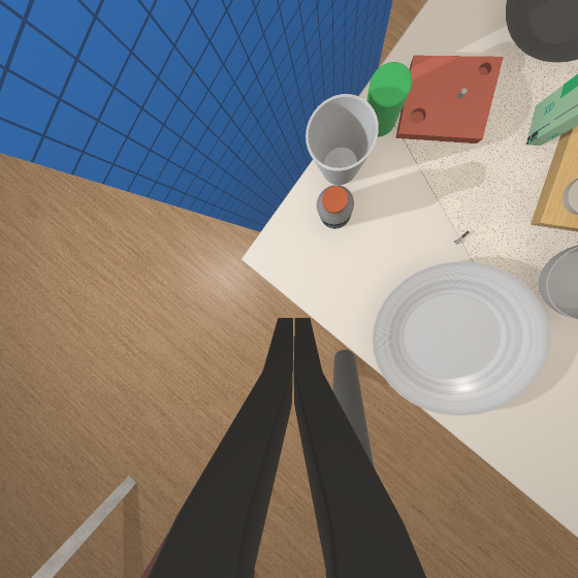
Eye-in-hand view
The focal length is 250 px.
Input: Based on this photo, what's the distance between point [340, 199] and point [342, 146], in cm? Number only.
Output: 13.5
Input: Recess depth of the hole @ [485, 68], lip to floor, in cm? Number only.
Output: 0.9
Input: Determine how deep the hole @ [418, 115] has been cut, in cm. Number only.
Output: 0.9
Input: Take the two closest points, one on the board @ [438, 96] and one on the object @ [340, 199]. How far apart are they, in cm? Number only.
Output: 10.9
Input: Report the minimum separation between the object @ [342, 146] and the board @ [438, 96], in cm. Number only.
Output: 5.5
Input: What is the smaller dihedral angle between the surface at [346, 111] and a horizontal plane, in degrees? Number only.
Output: 83
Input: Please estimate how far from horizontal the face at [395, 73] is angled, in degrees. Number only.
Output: 0
